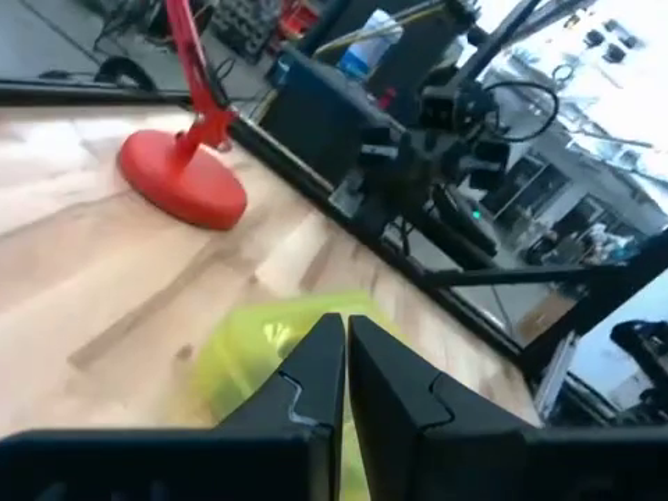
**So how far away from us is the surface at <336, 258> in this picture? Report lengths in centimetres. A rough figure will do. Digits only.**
59

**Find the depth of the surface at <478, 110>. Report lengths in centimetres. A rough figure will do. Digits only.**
60

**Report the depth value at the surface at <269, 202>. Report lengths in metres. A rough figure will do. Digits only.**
0.58

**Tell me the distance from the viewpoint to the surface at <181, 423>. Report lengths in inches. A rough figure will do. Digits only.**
10

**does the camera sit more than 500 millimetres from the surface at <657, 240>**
yep

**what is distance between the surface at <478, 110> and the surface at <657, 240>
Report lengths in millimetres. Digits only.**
349

